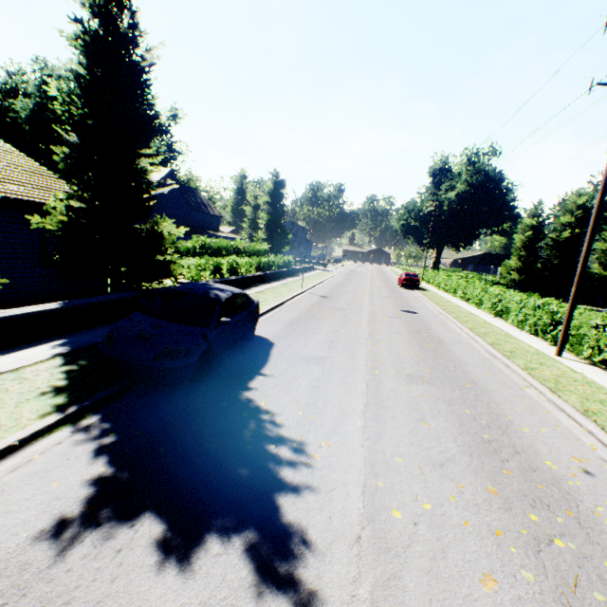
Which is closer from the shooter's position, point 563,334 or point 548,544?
point 548,544

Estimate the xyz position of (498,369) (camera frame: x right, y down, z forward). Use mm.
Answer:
(5900, 1995, 9188)

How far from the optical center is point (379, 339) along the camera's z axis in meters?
11.0

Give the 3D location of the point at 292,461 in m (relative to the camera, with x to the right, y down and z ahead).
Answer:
(-0.15, 2.20, 4.22)

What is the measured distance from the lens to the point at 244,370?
7.05 meters

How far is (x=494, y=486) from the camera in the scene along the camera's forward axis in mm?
4184

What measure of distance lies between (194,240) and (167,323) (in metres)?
23.1

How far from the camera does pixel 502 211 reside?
190ft

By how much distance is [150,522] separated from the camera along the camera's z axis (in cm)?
311

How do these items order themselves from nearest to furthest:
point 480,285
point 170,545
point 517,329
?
point 170,545 < point 517,329 < point 480,285

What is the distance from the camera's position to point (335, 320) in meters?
13.3

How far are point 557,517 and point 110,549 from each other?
5034mm

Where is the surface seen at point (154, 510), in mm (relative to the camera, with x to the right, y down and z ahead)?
(-1596, 2214, 3242)

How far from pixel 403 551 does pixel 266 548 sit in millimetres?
1400

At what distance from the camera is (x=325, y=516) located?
3404 mm

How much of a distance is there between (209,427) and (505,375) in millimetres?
8307

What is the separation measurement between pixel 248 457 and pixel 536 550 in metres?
3.44

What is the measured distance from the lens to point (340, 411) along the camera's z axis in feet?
18.7

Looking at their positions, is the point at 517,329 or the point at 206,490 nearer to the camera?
the point at 206,490

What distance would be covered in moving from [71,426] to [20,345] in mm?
3821

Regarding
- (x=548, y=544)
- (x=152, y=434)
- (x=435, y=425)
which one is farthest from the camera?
(x=435, y=425)

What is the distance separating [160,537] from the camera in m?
2.96

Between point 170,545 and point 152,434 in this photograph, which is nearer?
point 170,545
